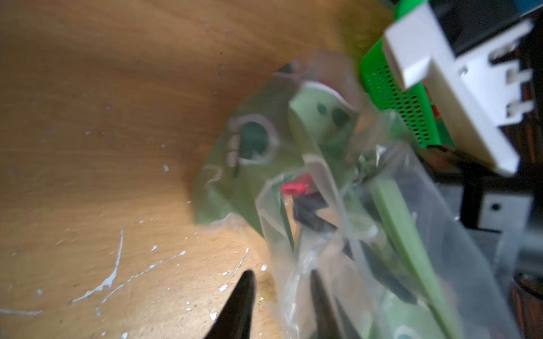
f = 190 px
To touch the green basket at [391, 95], the robot must shift its gripper 0.190m right, 0.050m up and 0.276m forward.
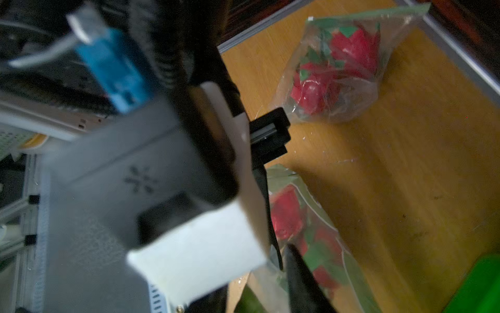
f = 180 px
To touch the bag at [337, 63], the robot must shift its gripper 0.165m right, 0.084m up and 0.327m forward.
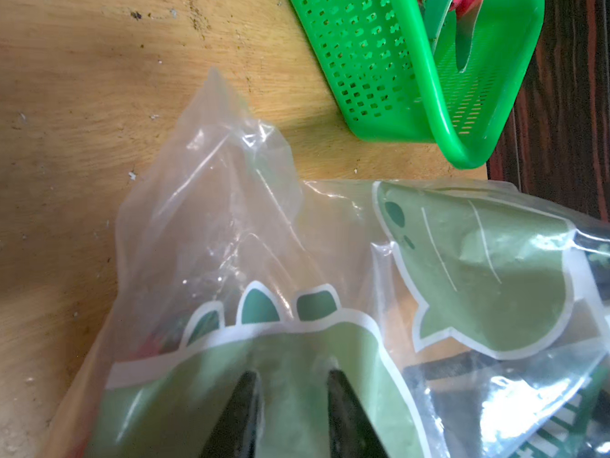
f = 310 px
To touch the bright green plastic basket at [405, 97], the robot must shift its gripper 0.077m right, 0.060m up and 0.148m forward.
